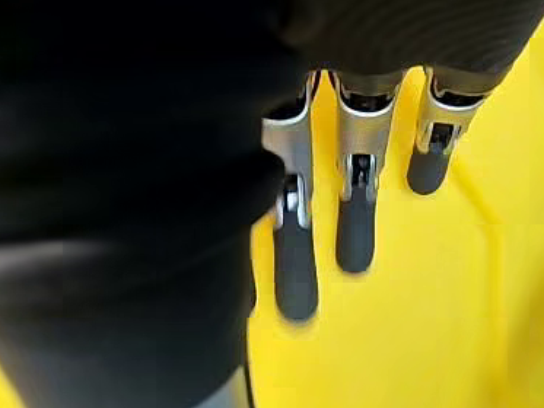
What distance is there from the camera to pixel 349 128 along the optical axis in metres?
0.133

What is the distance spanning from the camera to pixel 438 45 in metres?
0.073

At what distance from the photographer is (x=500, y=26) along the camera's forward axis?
0.069m

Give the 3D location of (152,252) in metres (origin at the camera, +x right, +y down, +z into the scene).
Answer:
(-0.014, 0.006, 0.053)

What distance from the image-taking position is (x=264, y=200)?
0.062 m

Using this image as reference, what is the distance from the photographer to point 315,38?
70 mm

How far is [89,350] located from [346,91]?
0.091m

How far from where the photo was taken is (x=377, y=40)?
71mm

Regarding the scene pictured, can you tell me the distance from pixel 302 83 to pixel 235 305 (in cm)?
3.3

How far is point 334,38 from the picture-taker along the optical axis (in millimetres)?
71

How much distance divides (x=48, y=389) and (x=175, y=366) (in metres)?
0.016

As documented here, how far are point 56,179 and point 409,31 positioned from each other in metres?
0.054

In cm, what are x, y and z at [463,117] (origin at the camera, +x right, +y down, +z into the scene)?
(5.5, -2.5, 12.2)

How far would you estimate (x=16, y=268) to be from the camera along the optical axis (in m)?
0.051

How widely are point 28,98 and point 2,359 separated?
3.5 cm

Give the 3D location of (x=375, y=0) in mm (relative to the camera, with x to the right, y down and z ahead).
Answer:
(15, -29, 62)

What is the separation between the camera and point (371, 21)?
0.218 feet

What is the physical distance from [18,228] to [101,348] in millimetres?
18
